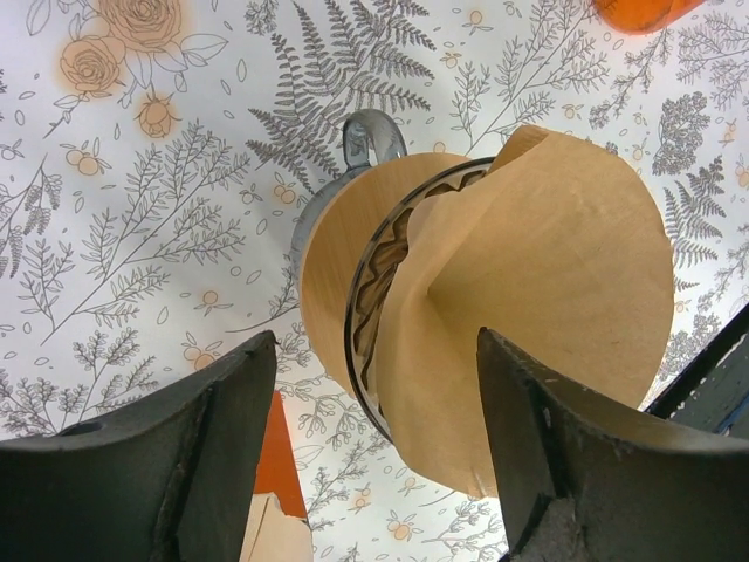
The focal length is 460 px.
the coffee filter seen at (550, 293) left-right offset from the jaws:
Right by 66 millimeters
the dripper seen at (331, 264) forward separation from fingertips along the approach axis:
47 millimeters
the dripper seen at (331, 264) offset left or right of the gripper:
Left by 18 millimeters
